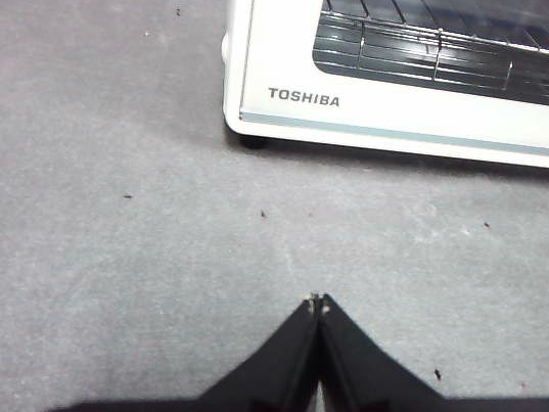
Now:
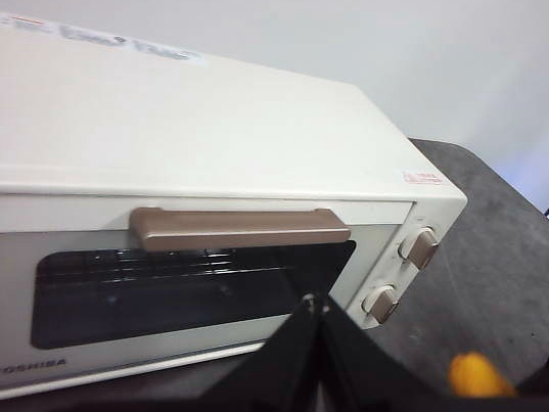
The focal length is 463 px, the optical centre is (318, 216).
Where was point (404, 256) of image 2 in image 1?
out of view
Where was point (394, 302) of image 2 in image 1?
out of view
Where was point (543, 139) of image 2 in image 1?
out of view
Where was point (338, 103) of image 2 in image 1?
out of view
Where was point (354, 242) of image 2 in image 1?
out of view
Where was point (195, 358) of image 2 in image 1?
[470, 151]
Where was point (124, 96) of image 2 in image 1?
out of view
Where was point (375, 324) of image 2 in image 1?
out of view
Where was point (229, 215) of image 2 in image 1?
out of view
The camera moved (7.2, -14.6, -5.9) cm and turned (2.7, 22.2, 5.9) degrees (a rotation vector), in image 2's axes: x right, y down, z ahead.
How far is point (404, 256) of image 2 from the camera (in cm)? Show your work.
In image 1: out of view, so can't triangulate
Depth ≈ 40.2 cm
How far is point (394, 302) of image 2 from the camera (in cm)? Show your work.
In image 1: out of view, so can't triangulate
Depth ≈ 43.2 cm
